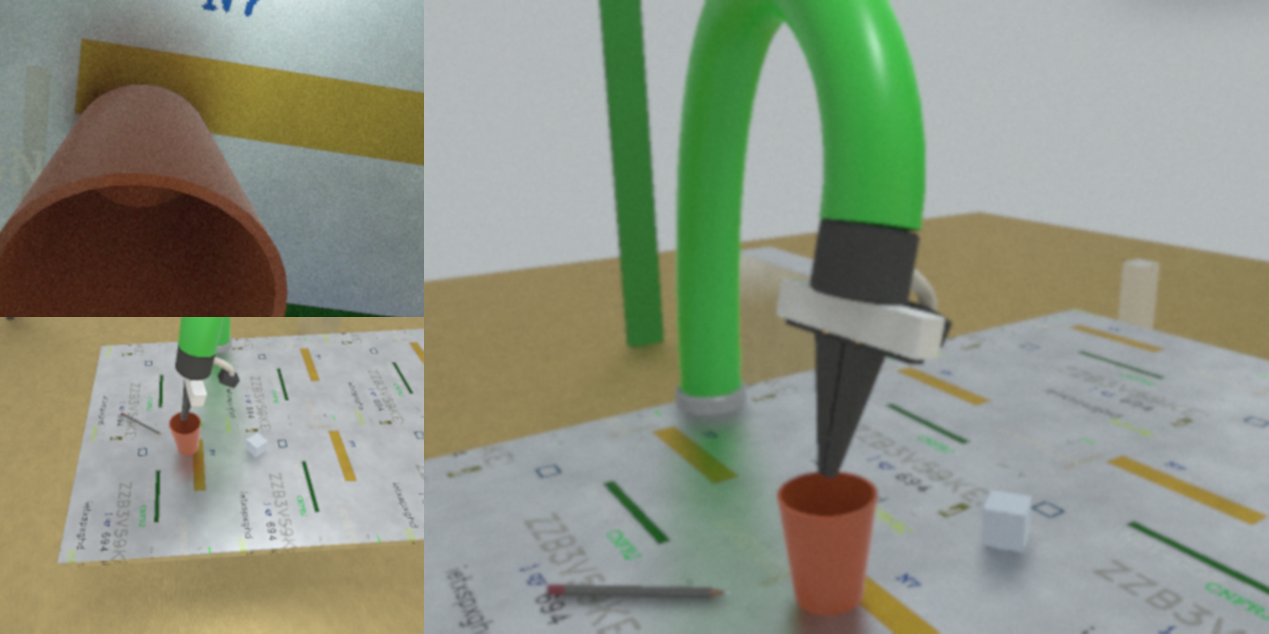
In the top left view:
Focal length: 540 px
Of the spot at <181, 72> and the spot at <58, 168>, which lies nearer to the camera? Looks like the spot at <58, 168>.
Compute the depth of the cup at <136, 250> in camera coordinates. Maybe 19.8 cm.
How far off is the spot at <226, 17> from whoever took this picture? I'd estimate 19.2 cm.
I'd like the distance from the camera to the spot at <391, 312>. Estimated at 26.4 cm.
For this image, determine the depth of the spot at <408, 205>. About 23.6 cm.
